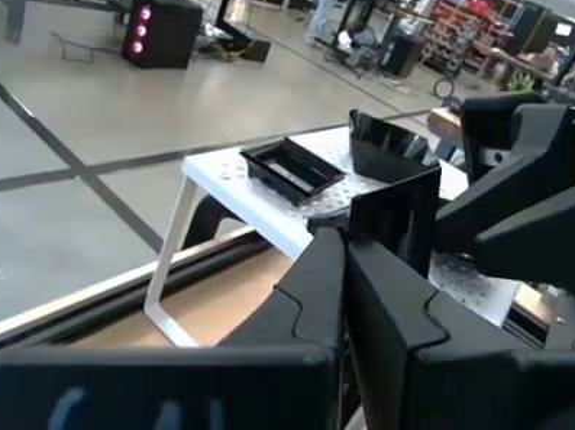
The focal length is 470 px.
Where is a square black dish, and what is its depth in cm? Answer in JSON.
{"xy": [288, 168], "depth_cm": 34.5}
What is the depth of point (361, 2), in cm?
490.1
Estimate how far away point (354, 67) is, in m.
5.12
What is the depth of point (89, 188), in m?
1.88
